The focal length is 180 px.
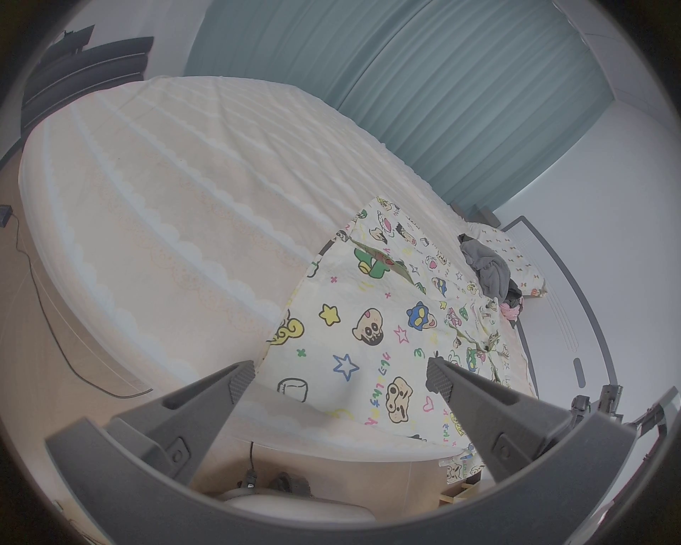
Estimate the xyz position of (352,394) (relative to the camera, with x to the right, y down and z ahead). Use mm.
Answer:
(12, 108, 143)

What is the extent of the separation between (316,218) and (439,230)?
550 millimetres

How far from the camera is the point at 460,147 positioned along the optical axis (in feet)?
3.74

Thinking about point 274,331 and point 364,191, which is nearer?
point 274,331

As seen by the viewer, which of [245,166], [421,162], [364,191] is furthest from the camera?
[421,162]

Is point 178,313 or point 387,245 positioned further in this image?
point 387,245

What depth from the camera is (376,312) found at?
209 millimetres

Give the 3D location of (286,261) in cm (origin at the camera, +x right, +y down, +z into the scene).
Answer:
(-5.3, -1.1, 18.3)

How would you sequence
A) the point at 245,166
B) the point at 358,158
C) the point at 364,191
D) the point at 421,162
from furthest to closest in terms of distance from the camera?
1. the point at 421,162
2. the point at 358,158
3. the point at 364,191
4. the point at 245,166

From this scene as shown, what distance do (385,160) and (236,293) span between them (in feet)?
2.59

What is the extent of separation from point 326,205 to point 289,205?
0.233ft

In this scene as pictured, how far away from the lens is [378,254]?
10.28 inches

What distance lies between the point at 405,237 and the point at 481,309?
346 mm

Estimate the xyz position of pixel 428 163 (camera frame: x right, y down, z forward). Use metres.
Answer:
(0.749, -0.909, 1.307)

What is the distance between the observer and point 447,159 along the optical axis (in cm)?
124.3

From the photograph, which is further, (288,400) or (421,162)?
(421,162)

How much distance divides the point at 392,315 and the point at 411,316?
1.50 inches

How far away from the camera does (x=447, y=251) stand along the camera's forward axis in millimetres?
536

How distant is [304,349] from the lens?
14.3 centimetres

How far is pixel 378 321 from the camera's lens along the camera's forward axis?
206mm

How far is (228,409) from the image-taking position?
66 millimetres

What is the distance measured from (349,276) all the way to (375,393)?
0.12m

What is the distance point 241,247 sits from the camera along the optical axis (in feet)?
0.53
